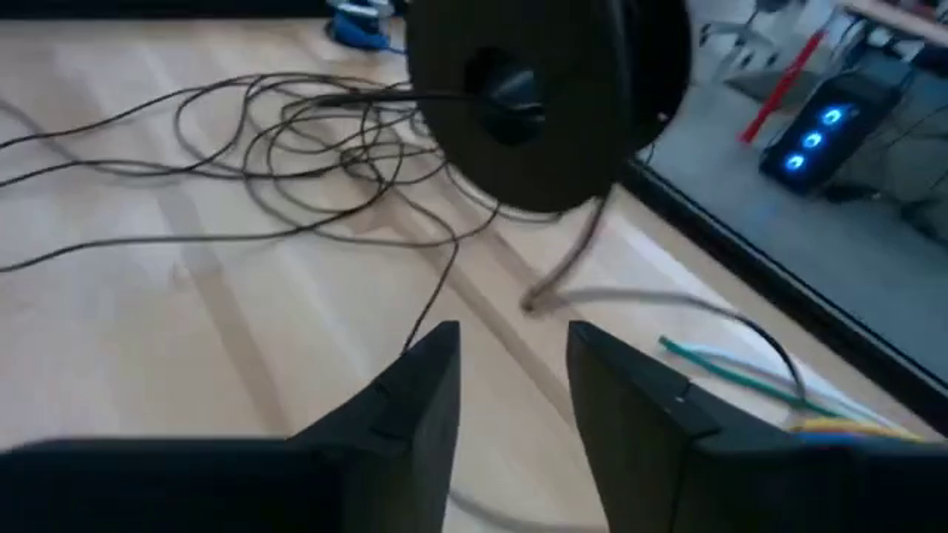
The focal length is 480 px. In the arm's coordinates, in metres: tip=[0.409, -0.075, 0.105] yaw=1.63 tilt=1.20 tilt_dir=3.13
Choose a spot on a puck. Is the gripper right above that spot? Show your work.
Puck: pixel (541, 89)
Spot straight below the gripper: (447, 527)
Offset right in the image ≈ -0.002 m
Offset up in the image ≈ 0.040 m
Image right, in the arm's axes = (cos(yaw), sin(yaw)) = (cos(1.63), sin(1.63)) = (-0.059, 0.998)
Image up, in the arm's axes = (-sin(yaw), cos(yaw)) = (-0.998, -0.059)
Move = offset right × image right + offset up × image up = -0.002 × (-0.059, 0.998) + 0.040 × (-0.998, -0.059) = (-0.040, -0.004) m
Goal = tip + move = (0.409, -0.075) + (-0.040, -0.004) = (0.369, -0.079) m
Distance to move = √((-0.040)² + (-0.004)²) = 0.040 m
Lined up (within 0.02 m)? 0.040 ≥ 0.02, so no
